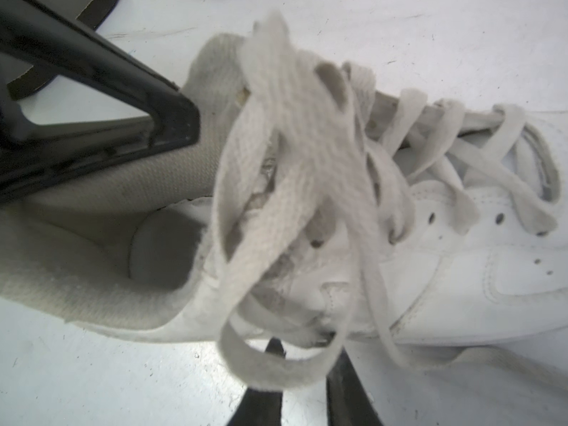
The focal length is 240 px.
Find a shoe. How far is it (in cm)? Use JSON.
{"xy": [403, 221], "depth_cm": 7.7}
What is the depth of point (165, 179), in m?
0.108
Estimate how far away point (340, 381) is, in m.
0.070
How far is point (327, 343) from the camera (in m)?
0.083
